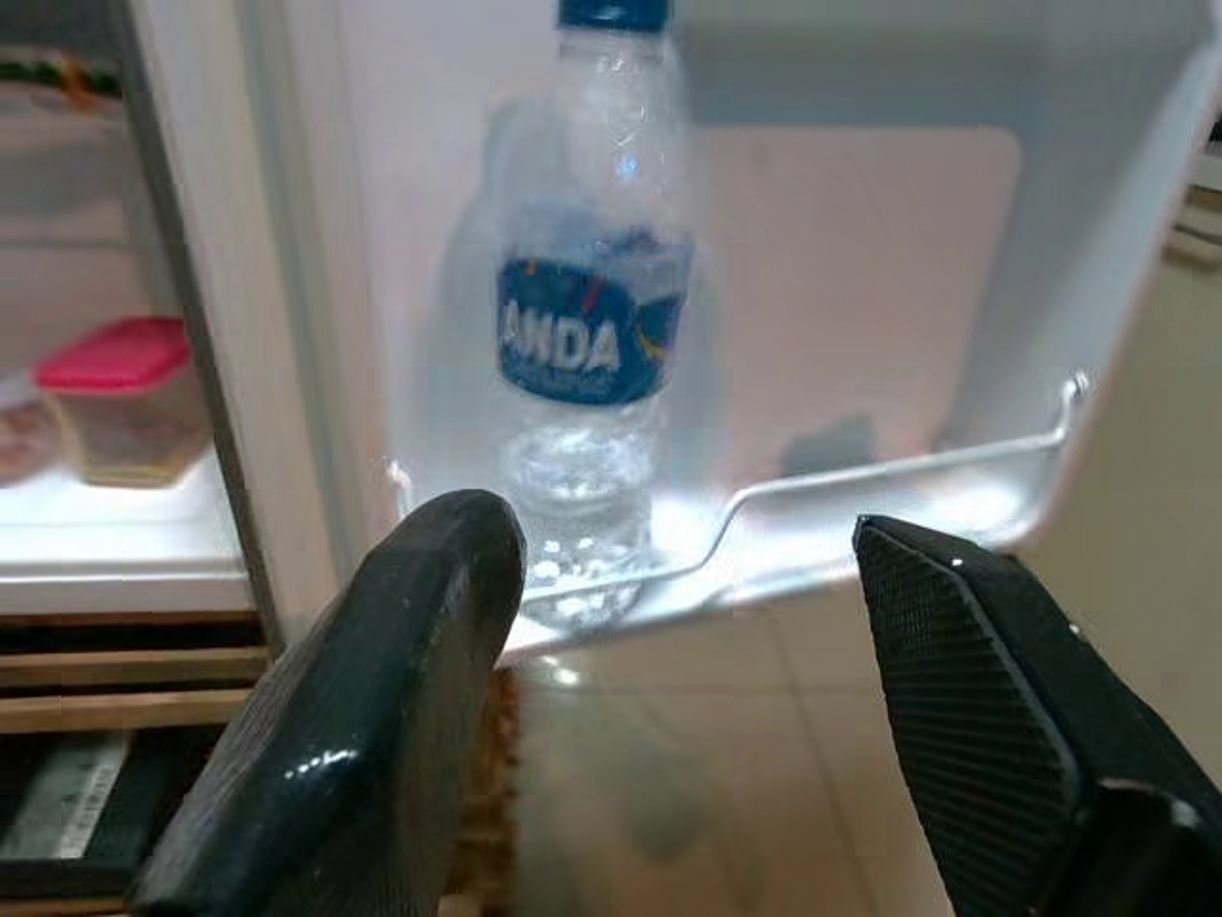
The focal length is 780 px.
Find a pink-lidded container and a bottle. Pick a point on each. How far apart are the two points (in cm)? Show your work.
Pink-lidded container: at (125, 396), depth ~ 39.1 cm
Bottle: at (592, 176), depth ~ 21.1 cm
Offset across the image ~ 24.6 cm
Depth offset = 39.1 - 21.1 = 18.0 cm
Total distance = sqrt(offset across the image**2 + depth offset**2) = sqrt(24.6**2 + 18.0**2) = 30.5 cm
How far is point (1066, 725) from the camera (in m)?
0.061
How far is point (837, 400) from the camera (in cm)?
36.3
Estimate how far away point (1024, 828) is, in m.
0.064
